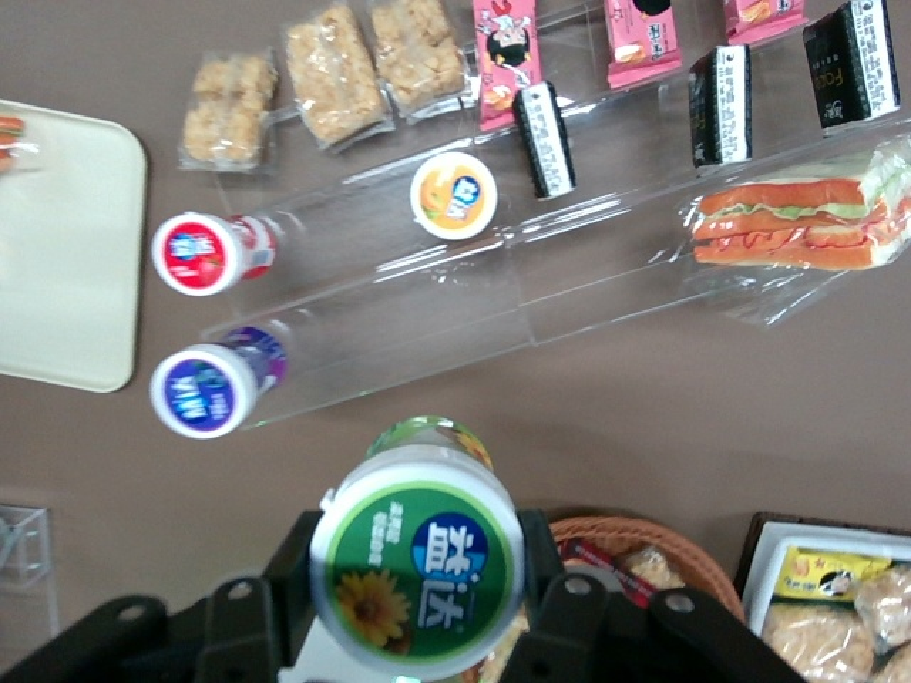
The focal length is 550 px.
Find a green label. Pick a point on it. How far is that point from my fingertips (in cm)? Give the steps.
Where the fingertips would meet: pixel (427, 530), depth ≈ 15.5 cm
Green label: pixel (419, 575), depth ≈ 13.2 cm
Forward = object depth - fingertip depth = 13.2 - 15.5 = -2.3 cm
Right of the fingertips ≈ -0.1 cm
Down from the fingertips ≈ 0.3 cm
Total distance = √(forward² + right² + down²) = √((-2.3)² + (-0.1)² + 0.3²) = 2.3 cm
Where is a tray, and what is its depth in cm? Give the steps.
Position in the image: (71, 209)
Edge pixels: (72, 114), (72, 386)
Apparent size = 386 - 114 = 272 px
True size ≈ 26.8 cm
Depth = focal length · true size / apparent size = 550 · 26.8 / 272 = 54.2 cm
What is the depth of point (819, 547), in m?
0.538
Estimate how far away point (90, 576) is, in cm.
61.6
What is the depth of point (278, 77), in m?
0.493
